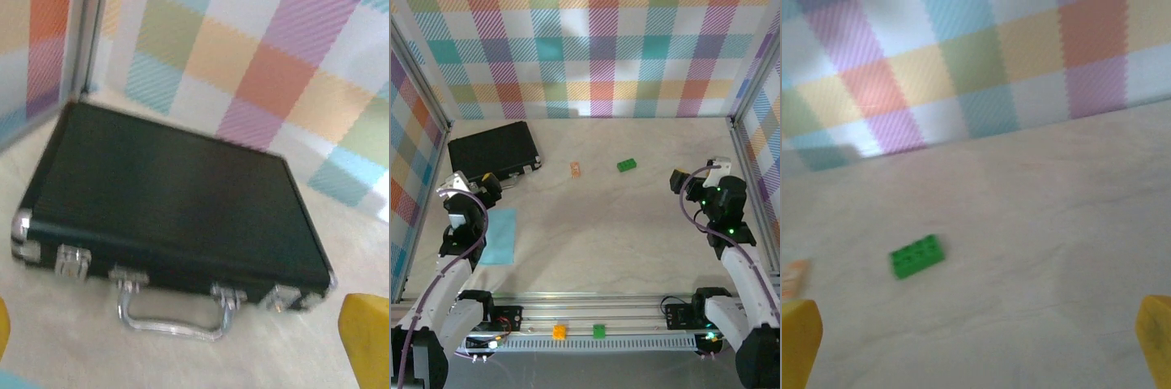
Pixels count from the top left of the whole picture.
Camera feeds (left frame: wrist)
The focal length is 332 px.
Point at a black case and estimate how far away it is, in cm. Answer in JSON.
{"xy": [175, 212], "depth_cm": 30.8}
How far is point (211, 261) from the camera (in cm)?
28.2
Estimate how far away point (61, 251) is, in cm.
26.4
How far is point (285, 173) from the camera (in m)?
0.423
